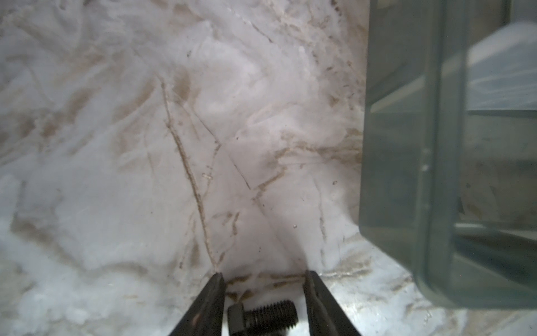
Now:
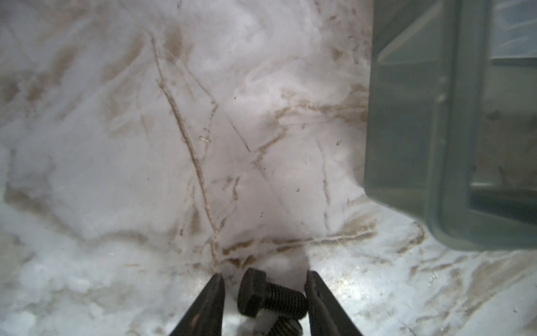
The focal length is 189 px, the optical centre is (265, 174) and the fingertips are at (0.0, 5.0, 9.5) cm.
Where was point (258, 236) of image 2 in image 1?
[256, 271]
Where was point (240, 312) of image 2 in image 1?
out of view
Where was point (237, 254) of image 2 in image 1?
[235, 288]
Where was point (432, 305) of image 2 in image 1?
out of view
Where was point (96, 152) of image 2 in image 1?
[103, 186]
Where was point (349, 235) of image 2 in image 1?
[345, 272]
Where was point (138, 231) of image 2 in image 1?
[138, 263]
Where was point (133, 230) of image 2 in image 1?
[134, 262]
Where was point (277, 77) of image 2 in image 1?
[277, 120]
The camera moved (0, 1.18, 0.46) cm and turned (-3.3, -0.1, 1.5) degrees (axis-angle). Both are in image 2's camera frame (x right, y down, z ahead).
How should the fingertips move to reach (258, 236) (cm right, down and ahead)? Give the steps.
In image 1: (256, 271)
Lens distortion: small, but non-square pixels can throw off triangulation
Depth by eye ≈ 9.4 cm
Right of the camera ≈ -0.3 cm
Down from the camera ≈ 2.9 cm
Offset = (right, down, depth) − fingertips = (-0.3, 2.9, 9.4) − (0.0, 5.0, 9.5) = (-0.3, -2.1, -0.1) cm
Between the fingers? no
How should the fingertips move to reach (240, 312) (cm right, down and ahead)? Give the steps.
In image 1: out of view, so can't triangulate
Depth by eye ≈ 8.4 cm
Right of the camera ≈ -1.1 cm
Down from the camera ≈ 5.8 cm
Offset = (right, down, depth) − fingertips = (-1.1, 5.8, 8.4) − (0.0, 5.0, 9.5) = (-1.1, 0.8, -1.1) cm
Between the fingers? yes
